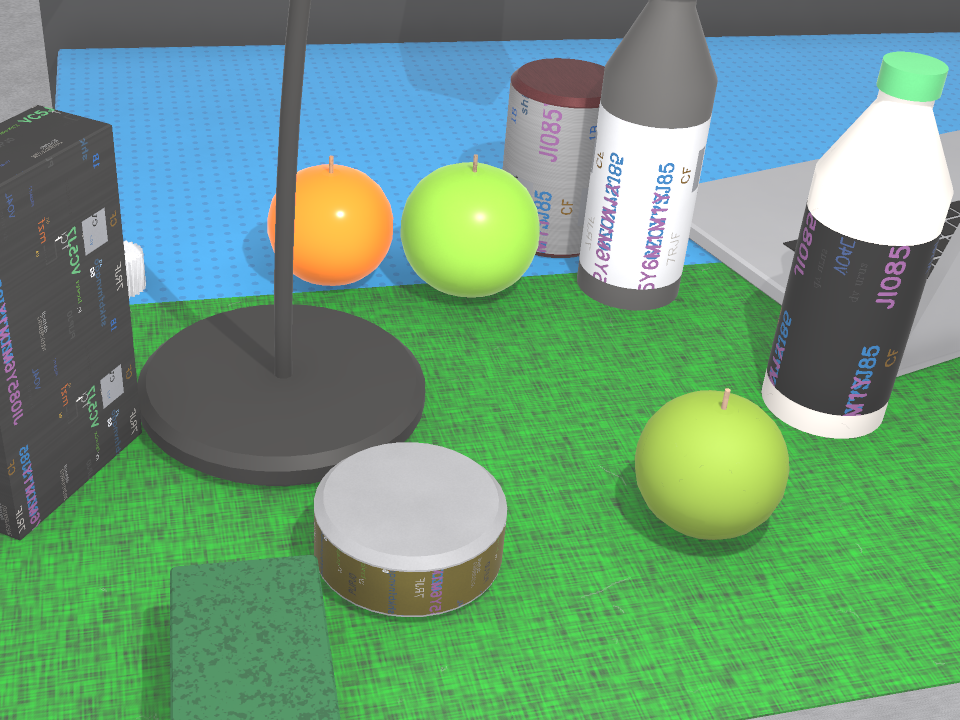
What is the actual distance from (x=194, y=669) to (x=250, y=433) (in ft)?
0.530

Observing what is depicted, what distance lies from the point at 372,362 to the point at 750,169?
1.359 feet

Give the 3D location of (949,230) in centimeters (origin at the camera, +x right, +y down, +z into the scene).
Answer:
(32.0, -8.8, 85.5)

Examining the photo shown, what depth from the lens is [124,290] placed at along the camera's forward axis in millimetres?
578

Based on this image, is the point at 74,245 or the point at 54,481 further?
the point at 54,481

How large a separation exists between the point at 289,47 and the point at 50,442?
0.671ft

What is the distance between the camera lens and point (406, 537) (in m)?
0.527

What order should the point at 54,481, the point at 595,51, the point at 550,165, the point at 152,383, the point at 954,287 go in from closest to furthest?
the point at 54,481, the point at 152,383, the point at 954,287, the point at 550,165, the point at 595,51

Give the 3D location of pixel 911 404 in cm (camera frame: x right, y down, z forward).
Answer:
(24.1, 2.5, 69.9)

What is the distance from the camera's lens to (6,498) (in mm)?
545

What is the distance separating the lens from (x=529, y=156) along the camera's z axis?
77.6cm

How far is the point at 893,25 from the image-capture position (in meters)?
1.239

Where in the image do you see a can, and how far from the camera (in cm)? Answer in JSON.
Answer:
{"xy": [554, 145], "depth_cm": 76.5}

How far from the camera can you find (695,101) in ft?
2.271

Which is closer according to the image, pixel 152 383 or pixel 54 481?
pixel 54 481

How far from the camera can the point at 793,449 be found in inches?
25.85

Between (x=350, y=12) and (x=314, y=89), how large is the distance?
0.116m

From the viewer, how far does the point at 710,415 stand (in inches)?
22.23
